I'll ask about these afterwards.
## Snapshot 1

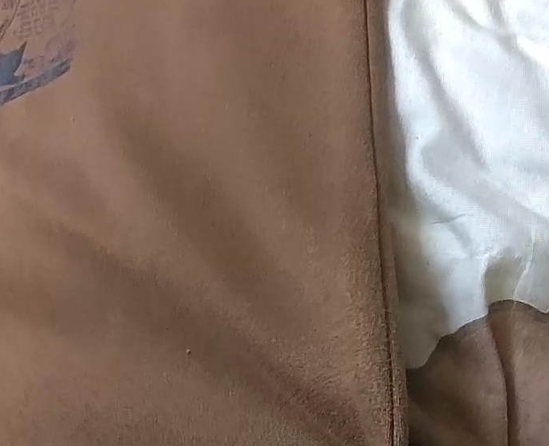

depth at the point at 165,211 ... 10.0 in
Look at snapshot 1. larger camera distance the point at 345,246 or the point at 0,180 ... the point at 0,180
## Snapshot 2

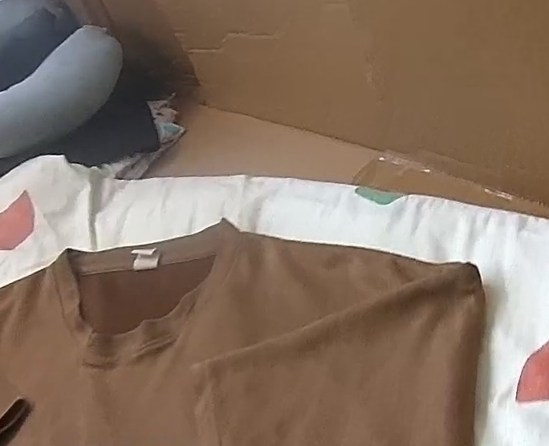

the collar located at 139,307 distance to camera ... 18.4 in
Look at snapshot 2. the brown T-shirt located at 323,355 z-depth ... 14.3 in
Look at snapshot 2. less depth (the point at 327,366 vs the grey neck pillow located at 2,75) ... the point at 327,366
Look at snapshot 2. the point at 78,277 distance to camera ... 20.5 in
